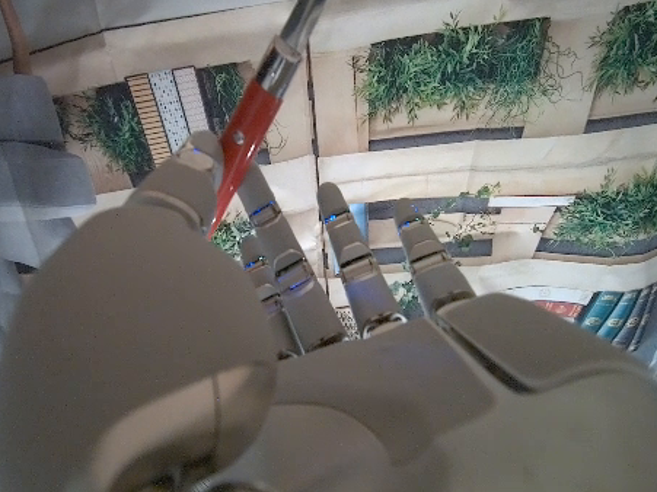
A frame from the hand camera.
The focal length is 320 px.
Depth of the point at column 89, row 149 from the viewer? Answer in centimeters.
Looks like 42.6 centimeters.
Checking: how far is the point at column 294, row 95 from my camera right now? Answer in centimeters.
It's 46.4 centimeters away.
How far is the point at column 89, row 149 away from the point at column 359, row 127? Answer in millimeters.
The distance is about 390 millimeters.
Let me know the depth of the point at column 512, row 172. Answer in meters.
Maybe 0.537 meters.
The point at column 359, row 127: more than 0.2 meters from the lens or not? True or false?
True
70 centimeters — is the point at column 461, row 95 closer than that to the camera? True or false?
True
